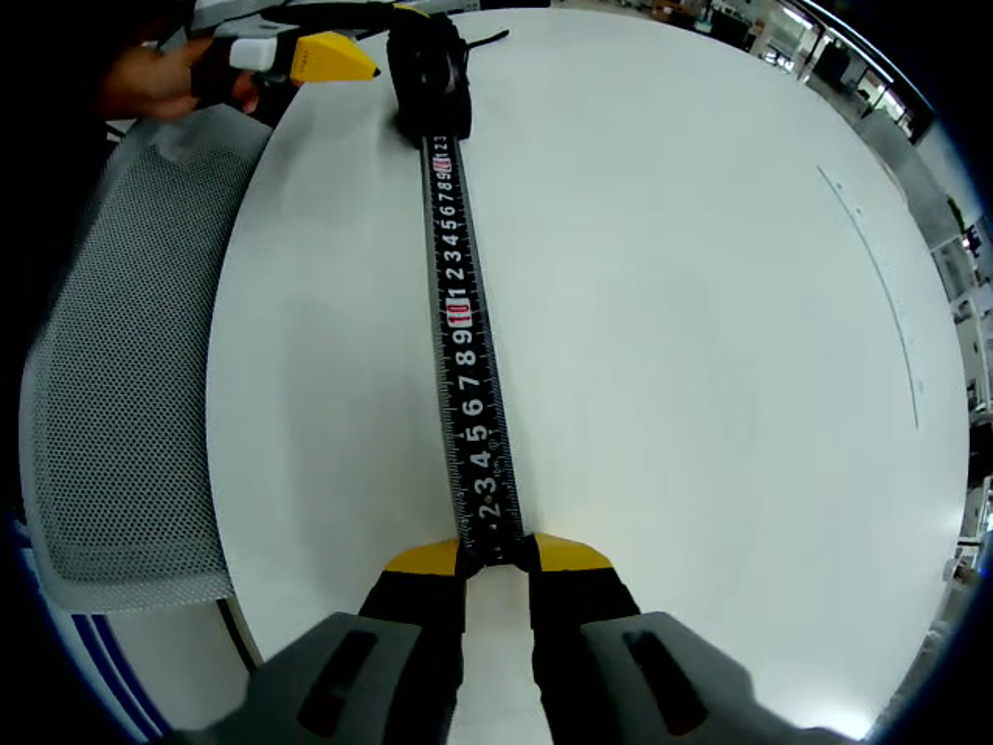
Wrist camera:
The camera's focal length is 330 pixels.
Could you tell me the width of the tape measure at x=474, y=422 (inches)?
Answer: 0.9
